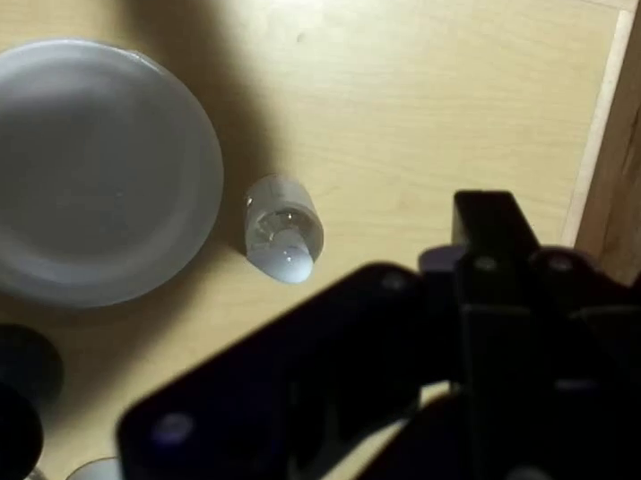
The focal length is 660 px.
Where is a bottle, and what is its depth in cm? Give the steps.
Location: (283, 224)
Edges: (246, 229), (322, 229)
Size in pixels = 322 − 246 = 76 px
True size ≈ 5.5 cm
Distance from the camera = focal length × true size ÷ size in pixels = 660 × 5.5 ÷ 76 = 47.8 cm
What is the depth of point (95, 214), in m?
0.540
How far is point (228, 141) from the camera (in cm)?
55.6
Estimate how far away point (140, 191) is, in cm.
54.4
